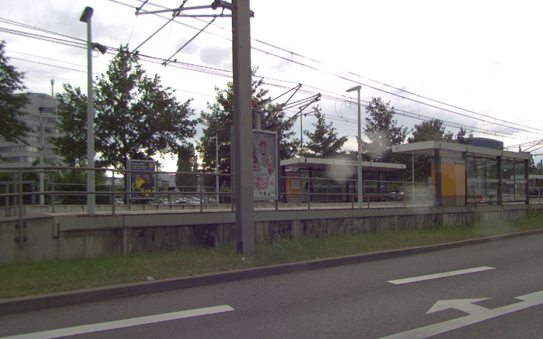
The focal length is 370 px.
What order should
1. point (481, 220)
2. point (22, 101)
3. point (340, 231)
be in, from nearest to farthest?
point (340, 231)
point (481, 220)
point (22, 101)

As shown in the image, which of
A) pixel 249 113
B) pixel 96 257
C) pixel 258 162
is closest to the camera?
pixel 96 257

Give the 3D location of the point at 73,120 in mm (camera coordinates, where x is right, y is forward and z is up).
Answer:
(-14926, 28256, 3503)

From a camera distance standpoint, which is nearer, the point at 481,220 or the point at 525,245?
the point at 525,245

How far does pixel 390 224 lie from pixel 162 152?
2493 cm

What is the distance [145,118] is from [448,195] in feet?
72.1

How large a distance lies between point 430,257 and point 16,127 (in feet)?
97.9

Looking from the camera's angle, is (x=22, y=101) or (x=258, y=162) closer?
(x=258, y=162)

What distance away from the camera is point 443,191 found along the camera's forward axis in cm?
1569

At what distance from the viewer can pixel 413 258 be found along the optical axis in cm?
823

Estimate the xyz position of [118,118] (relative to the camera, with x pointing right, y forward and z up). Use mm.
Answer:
(-11795, 28940, 3753)

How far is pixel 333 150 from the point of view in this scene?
46.0 m

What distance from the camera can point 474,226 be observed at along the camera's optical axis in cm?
1398

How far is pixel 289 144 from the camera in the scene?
3697 centimetres

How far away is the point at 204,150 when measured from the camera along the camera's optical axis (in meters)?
35.2

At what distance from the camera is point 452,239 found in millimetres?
10872

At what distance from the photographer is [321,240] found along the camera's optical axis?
9656 mm

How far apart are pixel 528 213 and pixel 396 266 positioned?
16314mm

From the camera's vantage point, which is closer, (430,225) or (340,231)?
(340,231)

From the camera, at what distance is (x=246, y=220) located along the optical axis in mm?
7953

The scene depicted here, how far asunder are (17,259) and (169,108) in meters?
28.7

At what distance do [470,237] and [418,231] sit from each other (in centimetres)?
160

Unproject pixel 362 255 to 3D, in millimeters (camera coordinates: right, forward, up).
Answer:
(2064, 8333, -1886)
